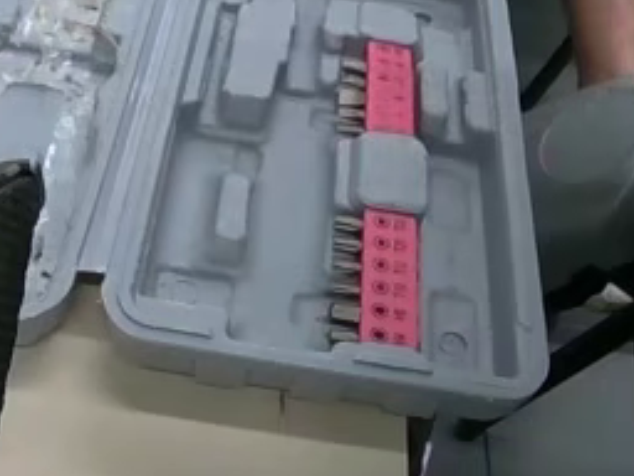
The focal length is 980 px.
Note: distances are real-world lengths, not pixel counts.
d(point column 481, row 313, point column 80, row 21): 6.7 in
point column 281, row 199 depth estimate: 11.9 in
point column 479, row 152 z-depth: 12.8 in
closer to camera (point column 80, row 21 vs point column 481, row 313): point column 481, row 313
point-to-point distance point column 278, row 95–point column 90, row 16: 3.0 in
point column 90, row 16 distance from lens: 13.4 in
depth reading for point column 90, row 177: 11.5 in
